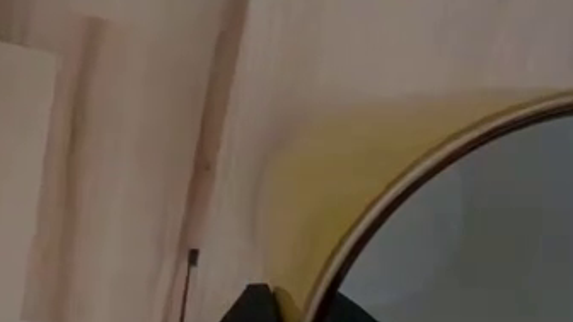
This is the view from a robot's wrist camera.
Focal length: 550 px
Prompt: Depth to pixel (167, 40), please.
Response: About 346 mm

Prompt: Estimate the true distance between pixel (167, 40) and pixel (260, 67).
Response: About 59 mm

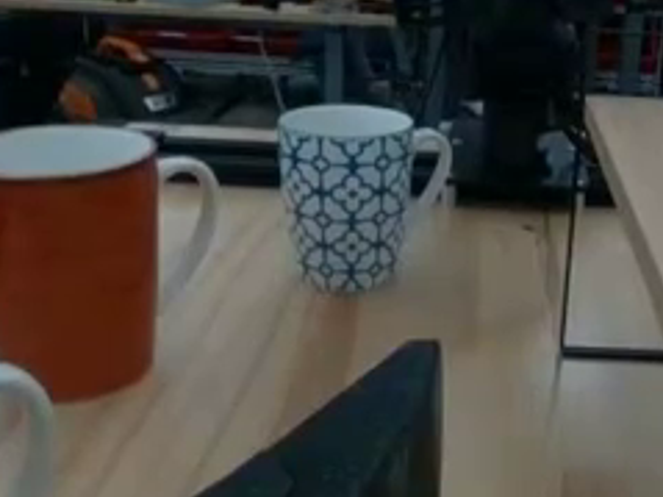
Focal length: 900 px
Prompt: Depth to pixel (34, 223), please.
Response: About 433 mm

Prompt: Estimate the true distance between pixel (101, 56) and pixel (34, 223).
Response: About 2626 mm

